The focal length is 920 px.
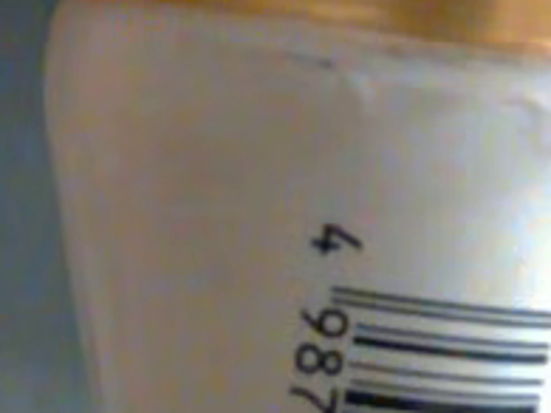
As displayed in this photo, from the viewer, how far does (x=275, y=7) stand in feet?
0.186

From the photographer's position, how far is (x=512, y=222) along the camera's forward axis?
0.189 ft

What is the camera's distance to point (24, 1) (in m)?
0.088

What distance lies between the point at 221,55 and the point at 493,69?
0.017 m

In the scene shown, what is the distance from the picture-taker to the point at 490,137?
0.185ft

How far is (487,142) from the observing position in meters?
0.056

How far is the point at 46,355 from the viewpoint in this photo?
0.098 metres

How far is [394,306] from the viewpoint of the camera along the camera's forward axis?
59 millimetres

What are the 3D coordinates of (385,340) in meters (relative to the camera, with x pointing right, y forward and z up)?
(0.007, 0.059, -0.009)

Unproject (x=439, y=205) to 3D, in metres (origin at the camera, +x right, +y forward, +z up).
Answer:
(0.010, 0.057, 0.000)

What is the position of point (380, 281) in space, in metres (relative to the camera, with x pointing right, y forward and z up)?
(0.007, 0.058, -0.005)

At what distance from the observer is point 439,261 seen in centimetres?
5.8

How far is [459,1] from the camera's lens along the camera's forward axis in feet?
0.182
